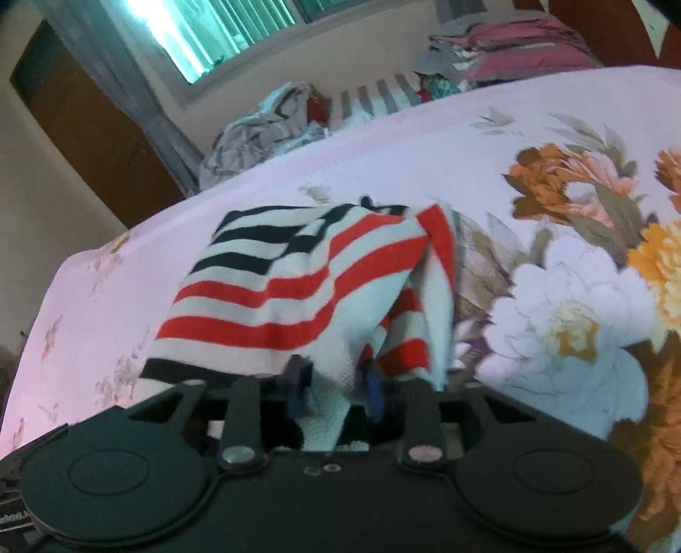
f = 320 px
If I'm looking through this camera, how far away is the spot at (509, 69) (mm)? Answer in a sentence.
The camera is 562 millimetres from the spot at (509, 69).
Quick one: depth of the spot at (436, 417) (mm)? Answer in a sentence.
It's 70 millimetres away.
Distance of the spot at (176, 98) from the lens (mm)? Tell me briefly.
Somewhere near 1517 millimetres.
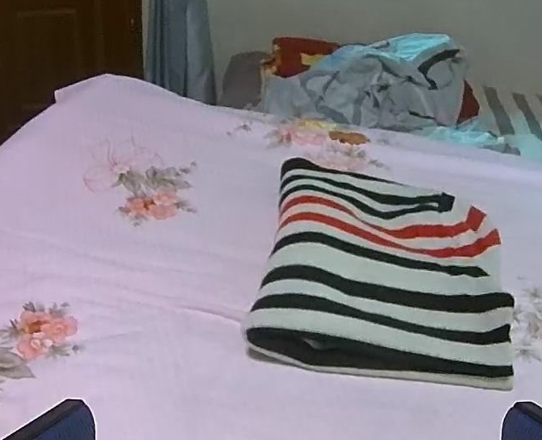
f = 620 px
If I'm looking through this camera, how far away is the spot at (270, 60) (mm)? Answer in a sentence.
The camera is 1923 millimetres from the spot at (270, 60).
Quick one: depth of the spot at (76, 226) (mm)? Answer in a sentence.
It's 635 millimetres away.
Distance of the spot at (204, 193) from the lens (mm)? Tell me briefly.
Somewhere near 711 millimetres.
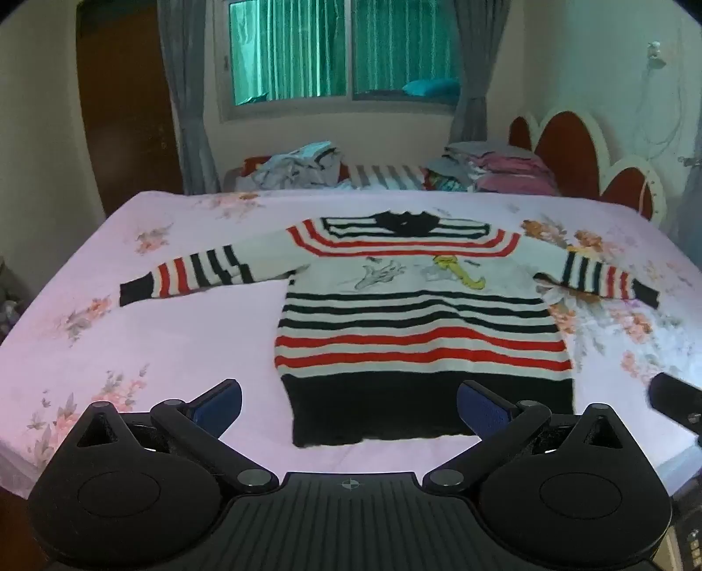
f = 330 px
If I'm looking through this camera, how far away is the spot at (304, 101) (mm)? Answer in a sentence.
The camera is 1854 millimetres from the spot at (304, 101).
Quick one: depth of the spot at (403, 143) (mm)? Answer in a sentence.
It's 2036 millimetres away.
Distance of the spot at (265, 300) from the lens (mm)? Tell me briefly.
Somewhere near 517 millimetres.
